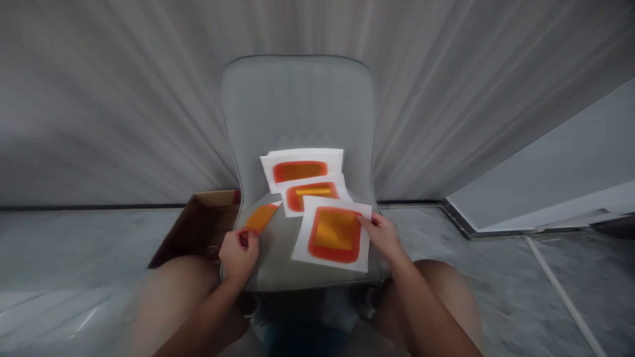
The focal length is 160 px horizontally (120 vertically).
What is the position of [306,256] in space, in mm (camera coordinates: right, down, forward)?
(-23, 260, 391)

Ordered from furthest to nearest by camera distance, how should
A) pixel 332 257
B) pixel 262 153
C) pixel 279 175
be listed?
pixel 279 175
pixel 262 153
pixel 332 257

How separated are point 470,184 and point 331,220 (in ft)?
3.122

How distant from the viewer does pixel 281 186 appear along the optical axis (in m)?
0.544

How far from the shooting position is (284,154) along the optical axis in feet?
1.532

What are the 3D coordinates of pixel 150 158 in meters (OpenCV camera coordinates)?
(-0.697, -0.110, 0.654)

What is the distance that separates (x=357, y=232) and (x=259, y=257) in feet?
0.844

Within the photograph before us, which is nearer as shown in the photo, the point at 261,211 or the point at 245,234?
the point at 245,234

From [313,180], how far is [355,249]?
291 mm

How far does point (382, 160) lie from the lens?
68.5cm

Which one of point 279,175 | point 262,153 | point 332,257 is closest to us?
point 332,257

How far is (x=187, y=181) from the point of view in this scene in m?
0.799

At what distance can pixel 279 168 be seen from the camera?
19.29 inches

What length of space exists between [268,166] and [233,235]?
25.9 centimetres

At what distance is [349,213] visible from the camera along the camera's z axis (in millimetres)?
409

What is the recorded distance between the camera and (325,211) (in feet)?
1.384

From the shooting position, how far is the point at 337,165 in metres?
0.500

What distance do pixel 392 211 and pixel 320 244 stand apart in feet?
2.507

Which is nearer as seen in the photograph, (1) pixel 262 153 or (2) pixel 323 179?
(1) pixel 262 153

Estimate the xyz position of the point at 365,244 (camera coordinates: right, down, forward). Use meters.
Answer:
(0.129, 0.225, 0.396)

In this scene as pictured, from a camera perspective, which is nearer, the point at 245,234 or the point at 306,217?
the point at 245,234

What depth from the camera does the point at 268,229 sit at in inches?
17.36

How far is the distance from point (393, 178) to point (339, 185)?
0.428 metres
